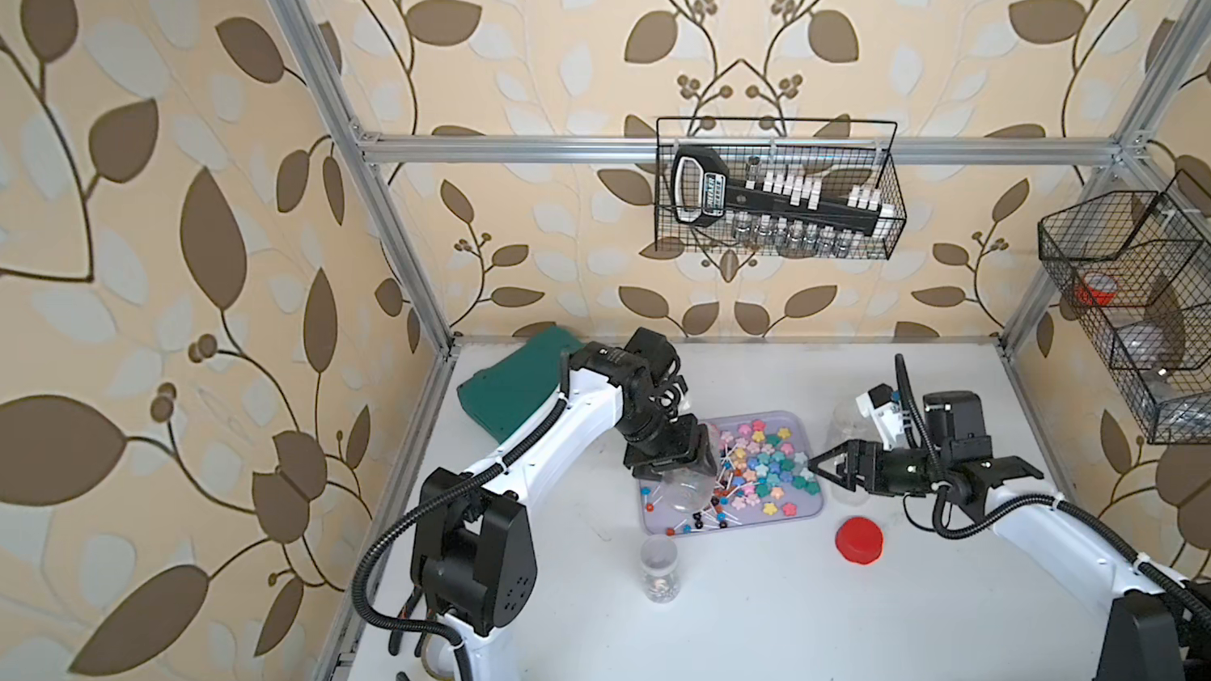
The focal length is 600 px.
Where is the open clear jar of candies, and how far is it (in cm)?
(659, 556), 84.6 cm
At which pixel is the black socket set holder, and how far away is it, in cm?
(790, 210), 84.6 cm
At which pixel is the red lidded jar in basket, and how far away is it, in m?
(1100, 292), 0.823 m
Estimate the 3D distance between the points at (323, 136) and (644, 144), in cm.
47.8
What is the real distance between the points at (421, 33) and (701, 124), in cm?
41.0
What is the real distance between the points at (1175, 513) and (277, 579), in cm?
124.0
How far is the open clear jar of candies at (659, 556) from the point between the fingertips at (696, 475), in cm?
12.7
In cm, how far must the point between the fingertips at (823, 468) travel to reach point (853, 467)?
9.7
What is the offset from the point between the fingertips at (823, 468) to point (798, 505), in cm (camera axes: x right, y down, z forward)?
-1.2, 7.6, 12.7
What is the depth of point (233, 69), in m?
0.721
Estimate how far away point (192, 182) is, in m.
0.652
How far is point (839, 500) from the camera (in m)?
0.995
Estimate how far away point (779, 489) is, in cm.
99.5
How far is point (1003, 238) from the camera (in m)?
1.076
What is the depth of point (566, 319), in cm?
122.3
